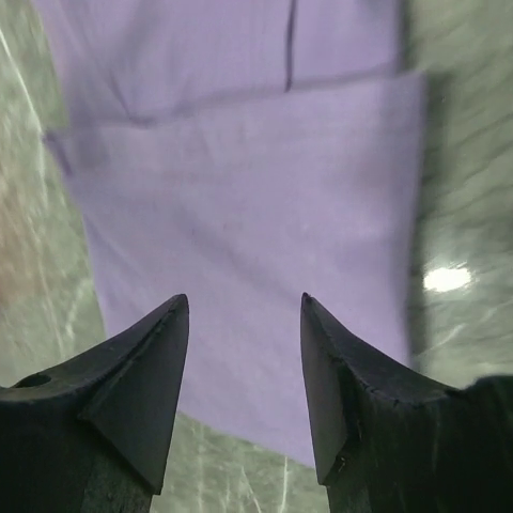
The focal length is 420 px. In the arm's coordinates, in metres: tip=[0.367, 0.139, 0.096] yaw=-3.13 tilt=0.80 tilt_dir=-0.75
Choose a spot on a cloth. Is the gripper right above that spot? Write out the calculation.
Cloth: at (238, 154)
Where the gripper would land: (346, 245)
Gap right in the image: about -0.066 m
Gap up in the image: about 0.041 m
Image right, in the arm's axes = (cos(yaw), sin(yaw)) = (cos(-3.13), sin(-3.13)) = (-1.000, -0.012)
Image up, in the arm's axes = (-sin(yaw), cos(yaw)) = (0.012, -1.000)
Move = gap right * image right + gap up * image up = -0.066 * (-1.000, -0.012) + 0.041 * (0.012, -1.000) = (0.066, -0.040) m
New position = tip + move = (0.367, 0.139) + (0.066, -0.040) = (0.433, 0.099) m
Distance to move = sqrt(0.066^2 + (-0.040)^2) = 0.077 m
Lined up (within 0.02 m)? 0.077 >= 0.02, so no
